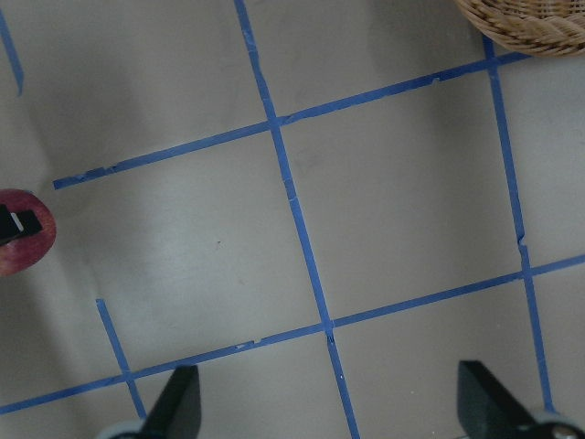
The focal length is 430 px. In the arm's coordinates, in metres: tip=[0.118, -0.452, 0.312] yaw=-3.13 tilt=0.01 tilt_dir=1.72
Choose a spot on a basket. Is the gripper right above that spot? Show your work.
Basket: at (543, 27)
Going straight down, the gripper lands at: (305, 236)
Error right in the image ≈ 0.228 m
Error up in the image ≈ 0.204 m
Image right, in the arm's axes = (cos(yaw), sin(yaw)) = (cos(-3.13), sin(-3.13)) = (-1.000, -0.012)
Image up, in the arm's axes = (-sin(yaw), cos(yaw)) = (0.012, -1.000)
Move = error right · image right + error up · image up = 0.228 · (-1.000, -0.012) + 0.204 · (0.012, -1.000) = (-0.226, -0.207) m
Target = tip + move = (0.118, -0.452) + (-0.226, -0.207) = (-0.108, -0.659) m
Length of the move = √((-0.226)² + (-0.207)²) = 0.306 m
Lined up (within 0.02 m)? 0.306 ≥ 0.02, so no
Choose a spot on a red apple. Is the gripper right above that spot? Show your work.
Red apple: at (23, 251)
Going straight down, the gripper lands at: (305, 236)
Error right in the image ≈ -0.267 m
Error up in the image ≈ 0.003 m
Image right, in the arm's axes = (cos(yaw), sin(yaw)) = (cos(-3.13), sin(-3.13)) = (-1.000, -0.012)
Image up, in the arm's axes = (-sin(yaw), cos(yaw)) = (0.012, -1.000)
Move = error right · image right + error up · image up = -0.267 · (-1.000, -0.012) + 0.003 · (0.012, -1.000) = (0.267, 0.000) m
Target = tip + move = (0.118, -0.452) + (0.267, 0.000) = (0.385, -0.452) m
Length of the move = √(0.267² + 0.000²) = 0.267 m
Lined up (within 0.02 m)? 0.267 ≥ 0.02, so no
